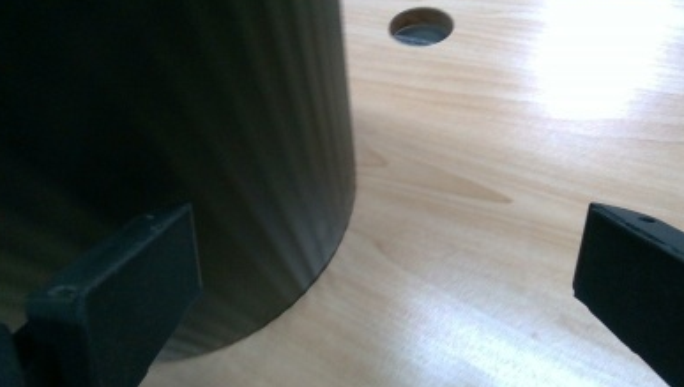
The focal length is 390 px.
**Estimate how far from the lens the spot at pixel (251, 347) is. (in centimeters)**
18.4 cm.

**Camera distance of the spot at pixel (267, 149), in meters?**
0.121 m.

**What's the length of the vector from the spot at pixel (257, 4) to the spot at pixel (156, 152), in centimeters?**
4.4 cm.

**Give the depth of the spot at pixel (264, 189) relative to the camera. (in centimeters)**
12.9 cm.

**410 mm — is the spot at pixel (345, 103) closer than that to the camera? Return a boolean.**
True

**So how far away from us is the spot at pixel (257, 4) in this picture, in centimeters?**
9.4 cm.

